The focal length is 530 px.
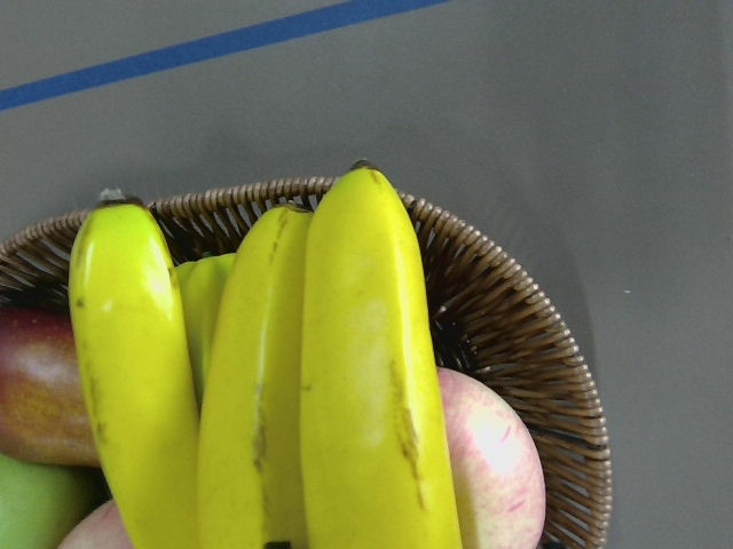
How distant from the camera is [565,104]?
0.732 feet

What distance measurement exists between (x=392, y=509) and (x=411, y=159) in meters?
0.15

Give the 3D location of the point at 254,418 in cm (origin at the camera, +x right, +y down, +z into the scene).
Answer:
(-3.3, 4.2, 15.4)

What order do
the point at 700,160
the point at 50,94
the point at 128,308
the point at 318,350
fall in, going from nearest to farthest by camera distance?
the point at 318,350
the point at 128,308
the point at 700,160
the point at 50,94

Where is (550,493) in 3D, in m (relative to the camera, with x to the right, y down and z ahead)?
(0.073, 0.088, 0.211)

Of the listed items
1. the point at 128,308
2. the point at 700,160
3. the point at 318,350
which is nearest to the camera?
the point at 318,350

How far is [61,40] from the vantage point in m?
0.27

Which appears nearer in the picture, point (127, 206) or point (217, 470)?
point (217, 470)

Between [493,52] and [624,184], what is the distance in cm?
7.9

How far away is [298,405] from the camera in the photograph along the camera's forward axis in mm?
154

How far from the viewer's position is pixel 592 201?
0.740ft

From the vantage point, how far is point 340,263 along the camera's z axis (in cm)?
15.2

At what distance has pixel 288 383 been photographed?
0.510 ft

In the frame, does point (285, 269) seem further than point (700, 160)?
No

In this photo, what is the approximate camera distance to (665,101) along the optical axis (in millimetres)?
215

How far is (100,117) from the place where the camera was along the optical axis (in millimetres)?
268

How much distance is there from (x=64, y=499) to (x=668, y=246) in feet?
0.93

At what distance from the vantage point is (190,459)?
0.557 ft

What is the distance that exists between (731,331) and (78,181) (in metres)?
0.32

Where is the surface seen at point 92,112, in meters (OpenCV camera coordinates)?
(-0.140, -0.082, 0.268)

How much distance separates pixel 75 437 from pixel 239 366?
0.332 ft

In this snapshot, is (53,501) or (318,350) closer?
(318,350)

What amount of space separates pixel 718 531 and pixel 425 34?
0.25m
